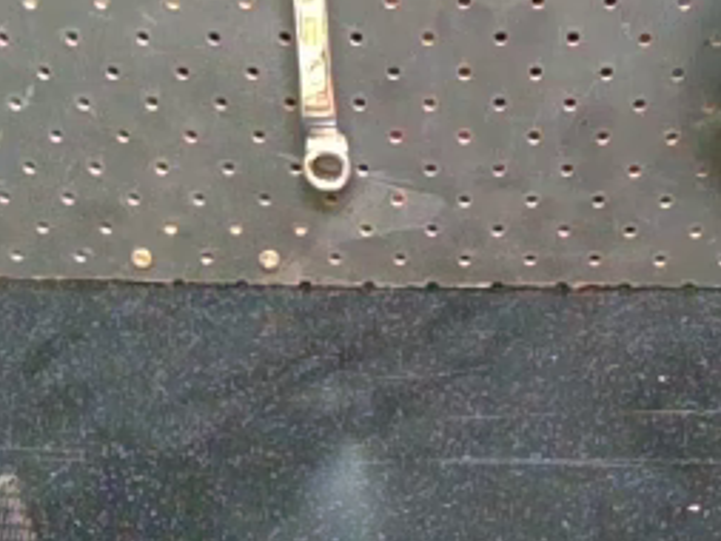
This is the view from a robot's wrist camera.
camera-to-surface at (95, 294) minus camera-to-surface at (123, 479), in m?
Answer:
about 0.084 m
